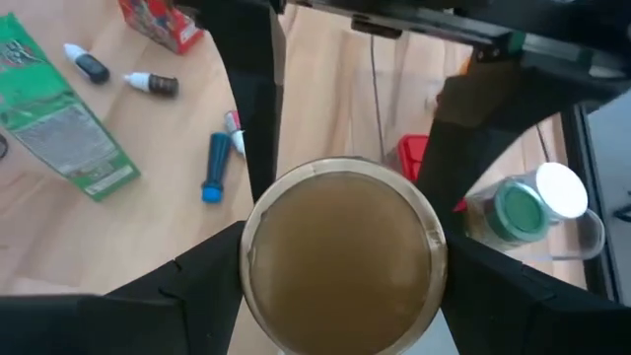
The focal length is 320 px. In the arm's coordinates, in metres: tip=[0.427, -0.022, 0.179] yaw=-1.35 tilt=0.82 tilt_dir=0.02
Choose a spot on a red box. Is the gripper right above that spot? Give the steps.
Red box: pixel (163, 24)
Going straight down, the gripper lands at: (344, 233)
Error right in the image ≈ -0.132 m
Error up in the image ≈ 0.242 m
Image right, in the arm's axes = (cos(yaw), sin(yaw)) = (cos(-1.35), sin(-1.35)) = (0.219, -0.976)
Image up, in the arm's axes = (-sin(yaw), cos(yaw)) = (0.976, 0.219)
Move = error right * image right + error up * image up = -0.132 * (0.219, -0.976) + 0.242 * (0.976, 0.219) = (0.207, 0.182) m
Goal = tip + move = (0.427, -0.022) + (0.207, 0.182) = (0.634, 0.160) m
Length of the move = sqrt(0.207^2 + 0.182^2) = 0.276 m
Lined up (within 0.02 m)? 0.276 >= 0.02, so no
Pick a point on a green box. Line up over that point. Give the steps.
Green box: pixel (49, 119)
Going straight down, the gripper lands at: (344, 233)
Error right in the image ≈ -0.145 m
Error up in the image ≈ 0.075 m
Image right, in the arm's axes = (cos(yaw), sin(yaw)) = (cos(-1.35), sin(-1.35)) = (0.219, -0.976)
Image up, in the arm's axes = (-sin(yaw), cos(yaw)) = (0.976, 0.219)
Move = error right * image right + error up * image up = -0.145 * (0.219, -0.976) + 0.075 * (0.976, 0.219) = (0.041, 0.158) m
Goal = tip + move = (0.427, -0.022) + (0.041, 0.158) = (0.468, 0.136) m
Length of the move = sqrt(0.041^2 + 0.158^2) = 0.163 m
Already lined up (within 0.02 m)? 0.163 >= 0.02, so no
